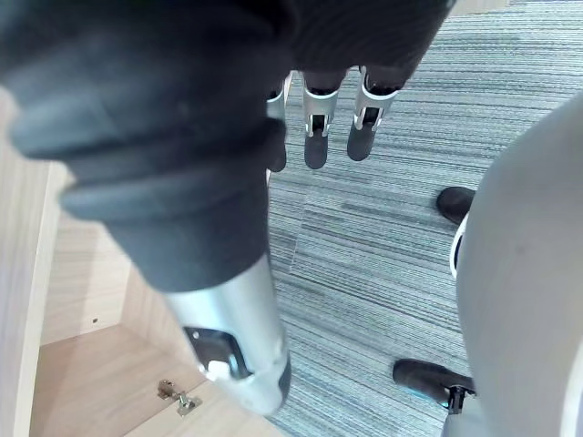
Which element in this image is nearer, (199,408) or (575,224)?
(575,224)

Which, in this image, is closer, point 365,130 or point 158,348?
point 365,130

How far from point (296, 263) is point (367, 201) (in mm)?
230

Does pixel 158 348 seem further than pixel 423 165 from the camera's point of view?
Yes

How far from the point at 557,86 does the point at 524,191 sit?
0.621 metres

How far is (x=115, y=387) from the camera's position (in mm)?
585

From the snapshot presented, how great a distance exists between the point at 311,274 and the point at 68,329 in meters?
0.631

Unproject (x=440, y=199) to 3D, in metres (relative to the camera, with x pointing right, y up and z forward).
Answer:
(0.315, 0.058, 0.553)

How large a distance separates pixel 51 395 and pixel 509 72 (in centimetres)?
107.4

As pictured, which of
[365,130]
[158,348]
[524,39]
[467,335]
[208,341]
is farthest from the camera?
[158,348]

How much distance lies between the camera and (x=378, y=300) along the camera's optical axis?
0.609 m

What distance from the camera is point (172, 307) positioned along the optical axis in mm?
70

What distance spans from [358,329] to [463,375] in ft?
0.692

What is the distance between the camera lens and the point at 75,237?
665mm

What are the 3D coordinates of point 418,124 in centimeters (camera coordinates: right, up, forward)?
(28.5, 22.1, 58.2)

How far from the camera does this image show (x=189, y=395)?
61.9 centimetres

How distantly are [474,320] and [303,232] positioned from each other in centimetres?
59.0

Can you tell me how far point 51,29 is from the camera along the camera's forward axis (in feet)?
0.124

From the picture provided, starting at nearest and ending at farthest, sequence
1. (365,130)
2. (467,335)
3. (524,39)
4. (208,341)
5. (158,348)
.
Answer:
(208,341), (467,335), (365,130), (524,39), (158,348)

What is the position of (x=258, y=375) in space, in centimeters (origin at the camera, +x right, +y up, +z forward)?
(-0.7, -3.8, 7.1)

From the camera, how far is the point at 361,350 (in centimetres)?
62.1

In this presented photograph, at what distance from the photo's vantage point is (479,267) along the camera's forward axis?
0.101 meters

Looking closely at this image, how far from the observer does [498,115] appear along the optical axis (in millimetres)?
521
